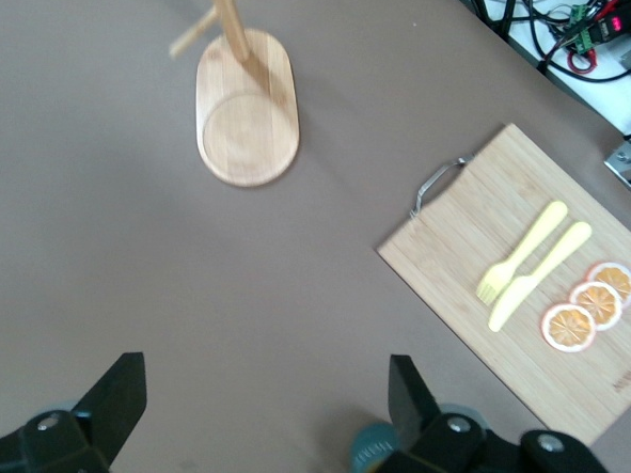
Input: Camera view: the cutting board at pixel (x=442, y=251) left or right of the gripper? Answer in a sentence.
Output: Compared with the jaws, the cutting board at pixel (x=442, y=251) is off to the right.
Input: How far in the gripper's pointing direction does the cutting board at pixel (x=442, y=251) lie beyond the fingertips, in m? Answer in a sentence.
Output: In the gripper's forward direction, the gap from the tips to the cutting board at pixel (x=442, y=251) measures 0.35 m.
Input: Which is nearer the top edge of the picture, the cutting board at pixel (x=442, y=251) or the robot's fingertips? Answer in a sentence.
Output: The cutting board at pixel (x=442, y=251) is closer to the top edge than the robot's fingertips.
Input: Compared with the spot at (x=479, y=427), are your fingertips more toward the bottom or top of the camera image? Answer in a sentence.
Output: The fingertips are closer to the top edge than the spot at (x=479, y=427).
